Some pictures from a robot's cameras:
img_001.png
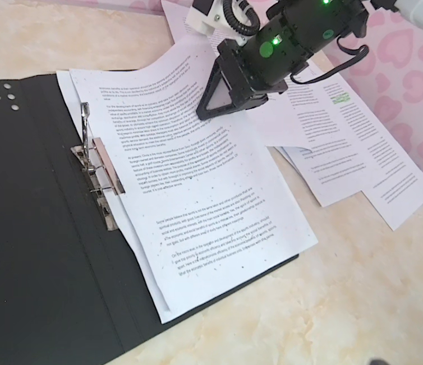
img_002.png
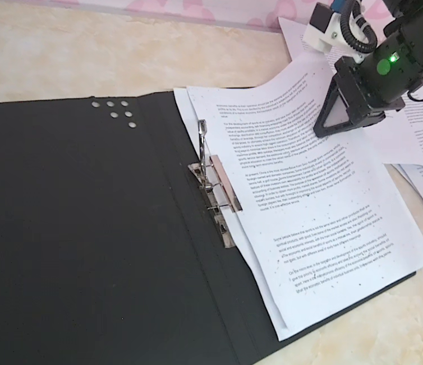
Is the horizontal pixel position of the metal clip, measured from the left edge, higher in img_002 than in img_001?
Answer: Yes.
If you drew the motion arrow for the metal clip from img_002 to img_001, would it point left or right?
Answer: Left.
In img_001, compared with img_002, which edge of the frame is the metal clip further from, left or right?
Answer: Right.
